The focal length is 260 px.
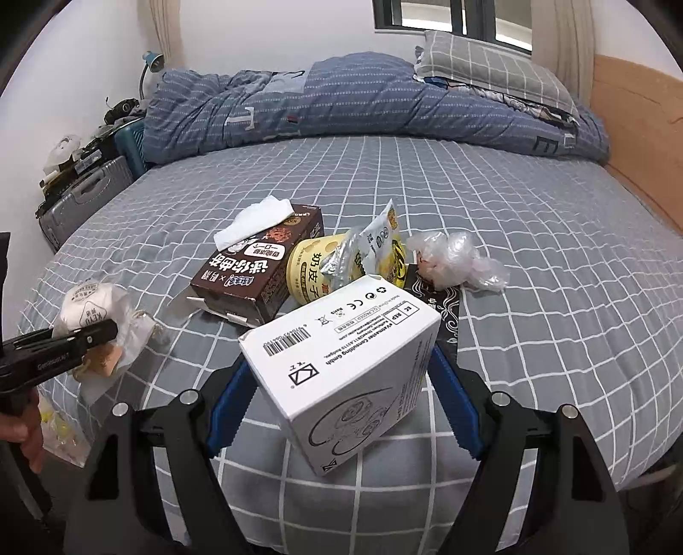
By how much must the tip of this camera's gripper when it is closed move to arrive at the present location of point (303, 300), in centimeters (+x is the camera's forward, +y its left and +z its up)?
(9.9, 4.0, 1.7)

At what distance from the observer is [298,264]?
0.727ft

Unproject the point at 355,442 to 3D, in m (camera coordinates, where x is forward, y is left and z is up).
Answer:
(0.102, -0.004, -0.074)

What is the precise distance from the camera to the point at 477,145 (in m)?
0.729

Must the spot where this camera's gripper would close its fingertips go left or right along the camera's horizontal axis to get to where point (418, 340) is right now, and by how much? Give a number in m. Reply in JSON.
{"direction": "right", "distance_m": 0.024}

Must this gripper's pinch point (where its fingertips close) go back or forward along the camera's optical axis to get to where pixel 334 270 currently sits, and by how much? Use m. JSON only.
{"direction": "forward", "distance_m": 0.061}

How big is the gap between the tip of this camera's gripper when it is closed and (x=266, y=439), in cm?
10.1

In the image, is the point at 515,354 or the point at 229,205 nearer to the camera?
the point at 515,354

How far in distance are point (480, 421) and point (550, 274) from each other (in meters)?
0.307

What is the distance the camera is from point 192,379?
0.196 meters

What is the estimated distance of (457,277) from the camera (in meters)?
0.233

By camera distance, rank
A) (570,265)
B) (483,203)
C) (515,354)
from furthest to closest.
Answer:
(483,203), (570,265), (515,354)

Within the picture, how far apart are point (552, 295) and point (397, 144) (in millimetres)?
635

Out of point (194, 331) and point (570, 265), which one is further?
point (570, 265)

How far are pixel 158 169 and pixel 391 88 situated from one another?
3.051 feet

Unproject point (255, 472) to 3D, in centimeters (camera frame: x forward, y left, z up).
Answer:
(13.8, 6.4, -13.5)

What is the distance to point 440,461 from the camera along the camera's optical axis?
0.138m

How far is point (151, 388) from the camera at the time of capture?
0.182m

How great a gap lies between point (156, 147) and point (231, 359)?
3.352ft

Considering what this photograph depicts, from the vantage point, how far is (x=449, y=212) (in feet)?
1.239

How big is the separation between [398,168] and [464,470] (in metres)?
0.562

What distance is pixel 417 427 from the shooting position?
0.158 m

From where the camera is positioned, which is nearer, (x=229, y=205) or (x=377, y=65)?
(x=229, y=205)

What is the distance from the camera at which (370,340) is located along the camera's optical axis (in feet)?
0.278

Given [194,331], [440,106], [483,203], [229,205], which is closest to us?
[194,331]

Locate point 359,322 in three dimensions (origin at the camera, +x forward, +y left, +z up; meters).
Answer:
(0.092, -0.004, -0.016)

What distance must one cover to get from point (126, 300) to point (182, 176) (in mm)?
679
